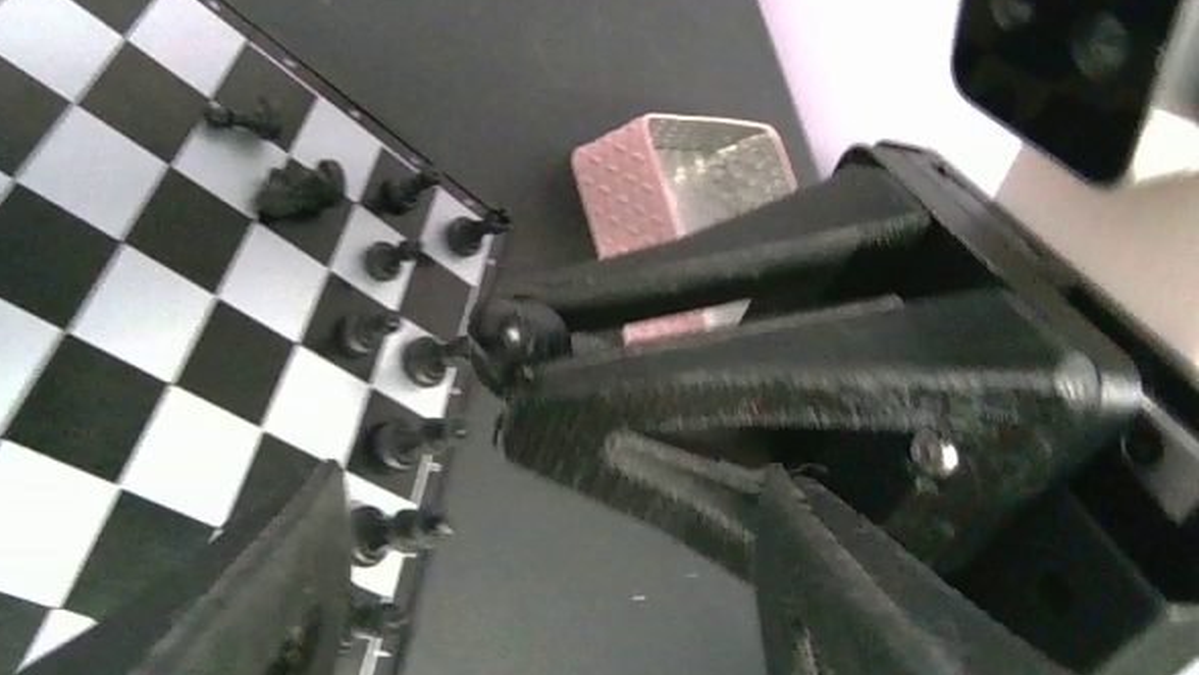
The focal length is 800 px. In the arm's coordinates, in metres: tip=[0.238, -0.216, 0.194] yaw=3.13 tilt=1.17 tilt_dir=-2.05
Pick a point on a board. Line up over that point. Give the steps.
Board: pixel (123, 372)
Where the gripper would land: (59, 599)
Error right in the image ≈ -0.002 m
Error up in the image ≈ 0.059 m
Image right, in the arm's axes = (cos(yaw), sin(yaw)) = (cos(3.13), sin(3.13)) = (-1.000, 0.012)
Image up, in the arm's axes = (-sin(yaw), cos(yaw)) = (-0.012, -1.000)
Move = error right · image right + error up · image up = -0.002 · (-1.000, 0.012) + 0.059 · (-0.012, -1.000) = (0.001, -0.059) m
Goal = tip + move = (0.238, -0.216) + (0.001, -0.059) = (0.239, -0.275) m
Length of the move = √(0.001² + (-0.059)²) = 0.059 m
Lined up already (within 0.02 m)? 0.059 ≥ 0.02, so no
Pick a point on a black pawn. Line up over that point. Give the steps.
Black pawn: pixel (386, 255)
Where the gripper would land: (59, 599)
Error right in the image ≈ 0.075 m
Error up in the image ≈ 0.124 m
Image right, in the arm's axes = (cos(yaw), sin(yaw)) = (cos(3.13), sin(3.13)) = (-1.000, 0.012)
Image up, in the arm's axes = (-sin(yaw), cos(yaw)) = (-0.012, -1.000)
Move = error right · image right + error up · image up = 0.075 · (-1.000, 0.012) + 0.124 · (-0.012, -1.000) = (-0.076, -0.123) m
Goal = tip + move = (0.238, -0.216) + (-0.076, -0.123) = (0.162, -0.339) m
Length of the move = √((-0.076)² + (-0.123)²) = 0.145 m
Lined up already (within 0.02 m)? 0.145 ≥ 0.02, so no
